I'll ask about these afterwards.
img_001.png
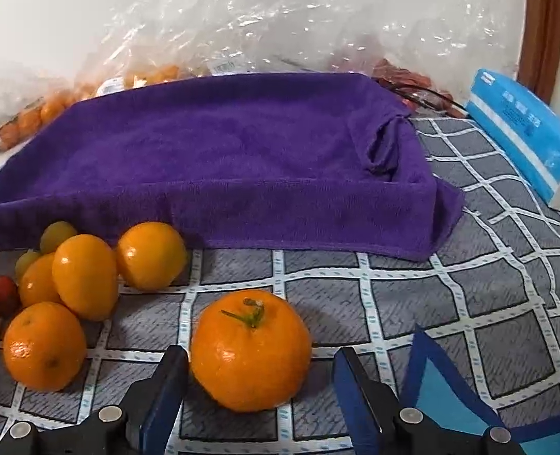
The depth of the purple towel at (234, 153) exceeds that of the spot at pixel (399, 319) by 10 cm.
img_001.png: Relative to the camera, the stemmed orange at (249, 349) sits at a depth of 9 cm.
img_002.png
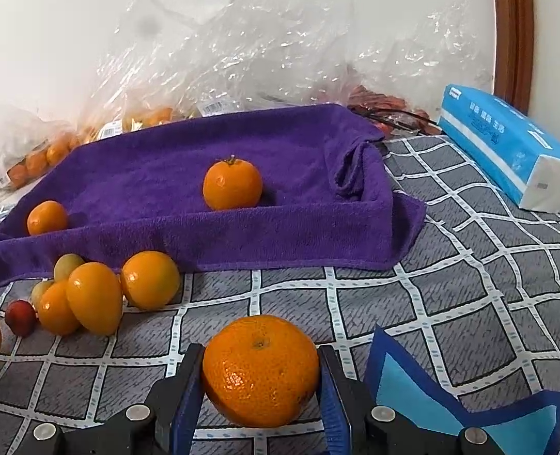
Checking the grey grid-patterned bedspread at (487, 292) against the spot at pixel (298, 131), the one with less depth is the grey grid-patterned bedspread at (487, 292).
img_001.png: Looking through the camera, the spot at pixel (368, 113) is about 25 cm away.
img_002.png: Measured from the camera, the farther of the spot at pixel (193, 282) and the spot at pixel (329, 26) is the spot at pixel (329, 26).
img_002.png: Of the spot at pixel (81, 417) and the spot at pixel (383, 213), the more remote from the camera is the spot at pixel (383, 213).
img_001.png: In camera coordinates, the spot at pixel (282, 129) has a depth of 26 cm.
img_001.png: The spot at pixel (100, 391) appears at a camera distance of 10 cm.
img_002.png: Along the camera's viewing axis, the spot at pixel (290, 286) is 17 cm out.
